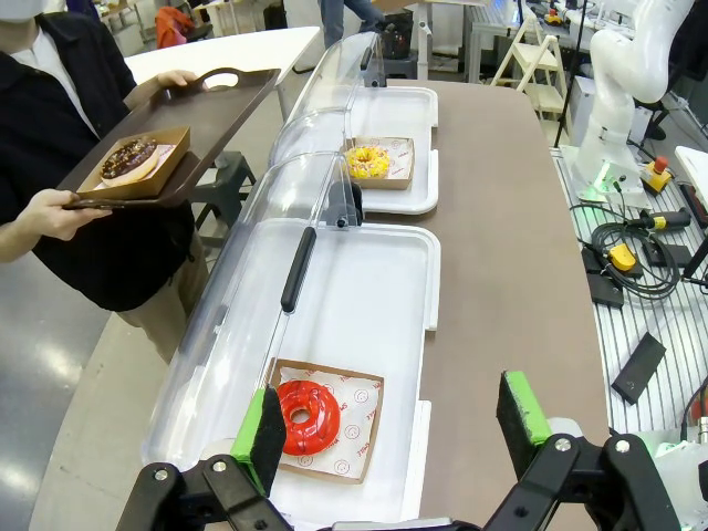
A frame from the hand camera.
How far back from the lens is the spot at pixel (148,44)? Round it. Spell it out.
three hundred fifty-five centimetres
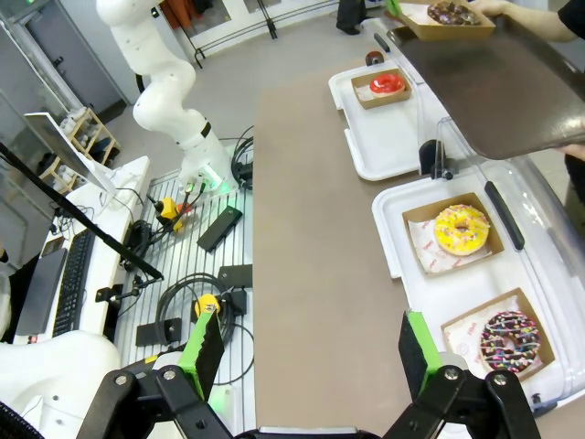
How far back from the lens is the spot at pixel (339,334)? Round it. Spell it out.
fifty-one centimetres
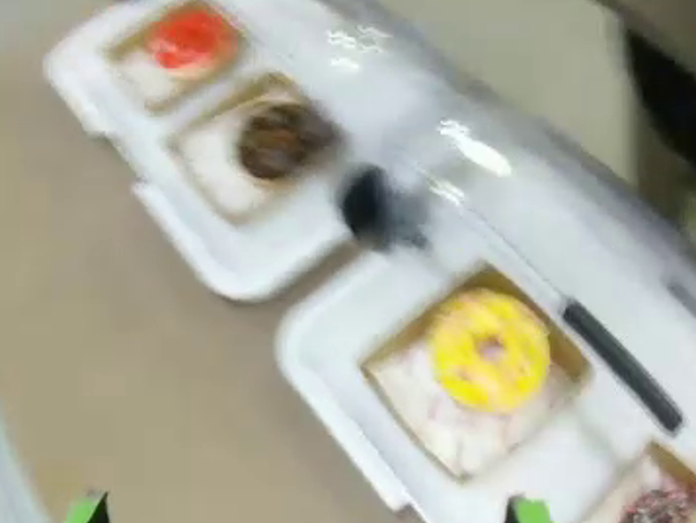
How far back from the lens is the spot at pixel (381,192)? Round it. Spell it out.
fifty-seven centimetres
